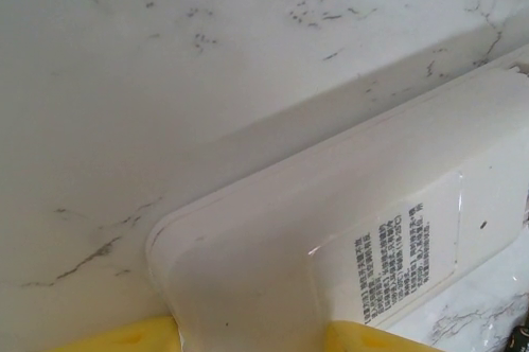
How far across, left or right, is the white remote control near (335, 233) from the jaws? Around 16 millimeters right.
